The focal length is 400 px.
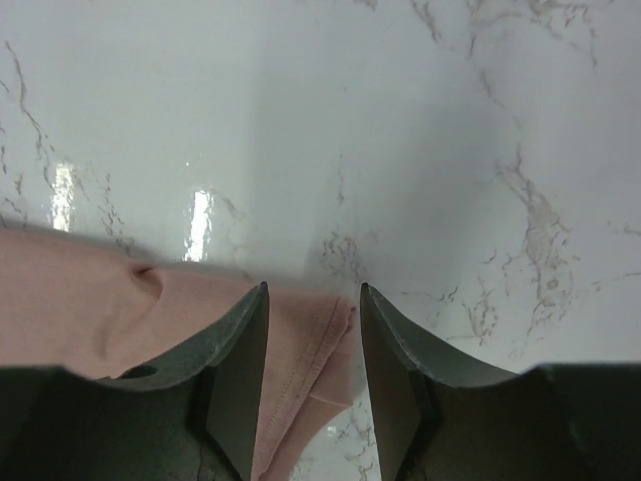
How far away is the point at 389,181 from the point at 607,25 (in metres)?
0.097

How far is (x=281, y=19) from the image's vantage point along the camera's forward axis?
0.159 meters

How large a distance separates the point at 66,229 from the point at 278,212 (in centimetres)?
10.5

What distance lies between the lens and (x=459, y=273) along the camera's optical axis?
0.169 meters

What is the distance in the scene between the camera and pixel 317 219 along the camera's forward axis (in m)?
0.172

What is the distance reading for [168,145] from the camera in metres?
0.174

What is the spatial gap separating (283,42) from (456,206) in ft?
0.321

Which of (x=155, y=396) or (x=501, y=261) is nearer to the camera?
(x=155, y=396)

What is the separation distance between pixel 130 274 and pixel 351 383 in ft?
0.364

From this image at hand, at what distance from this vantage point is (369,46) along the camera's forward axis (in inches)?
6.19

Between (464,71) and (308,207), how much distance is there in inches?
3.25

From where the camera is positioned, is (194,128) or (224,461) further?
(194,128)

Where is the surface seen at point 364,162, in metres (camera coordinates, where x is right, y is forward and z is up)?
(0.018, 0.165, 0.033)

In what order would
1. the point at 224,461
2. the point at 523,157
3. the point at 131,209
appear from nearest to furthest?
the point at 224,461 → the point at 523,157 → the point at 131,209

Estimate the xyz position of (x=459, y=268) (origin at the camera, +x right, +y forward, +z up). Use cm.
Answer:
(5.9, 16.9, -1.2)

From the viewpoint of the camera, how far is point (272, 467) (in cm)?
18.9

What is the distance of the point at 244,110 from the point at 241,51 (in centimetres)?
2.4

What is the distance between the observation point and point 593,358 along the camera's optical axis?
16.9cm

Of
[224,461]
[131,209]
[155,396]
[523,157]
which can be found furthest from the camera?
[131,209]

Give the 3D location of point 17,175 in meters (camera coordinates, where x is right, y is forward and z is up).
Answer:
(-0.144, 0.186, 0.031)

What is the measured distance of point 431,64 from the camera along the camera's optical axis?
15.5 cm

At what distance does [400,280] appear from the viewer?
0.173 metres

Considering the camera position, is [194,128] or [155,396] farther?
[194,128]
